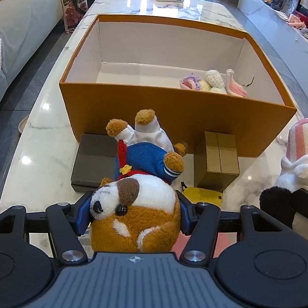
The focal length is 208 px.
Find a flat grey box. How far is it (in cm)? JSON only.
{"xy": [91, 160], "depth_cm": 25.4}
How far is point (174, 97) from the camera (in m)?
0.213
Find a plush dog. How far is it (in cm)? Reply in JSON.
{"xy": [136, 210], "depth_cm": 10.3}
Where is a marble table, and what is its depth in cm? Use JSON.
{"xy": [44, 137], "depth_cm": 31.2}
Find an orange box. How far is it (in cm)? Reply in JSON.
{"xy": [178, 115], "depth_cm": 23.6}
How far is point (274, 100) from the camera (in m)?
0.249
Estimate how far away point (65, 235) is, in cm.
7.1
